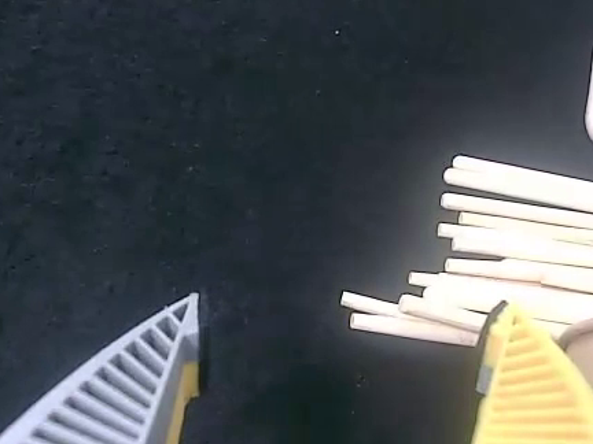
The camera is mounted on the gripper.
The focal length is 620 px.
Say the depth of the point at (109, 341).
18.0 cm or so.
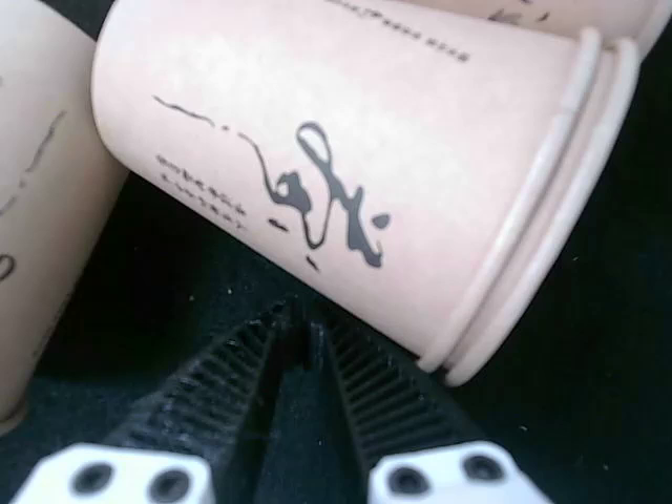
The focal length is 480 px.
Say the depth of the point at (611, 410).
13.5 cm or so.
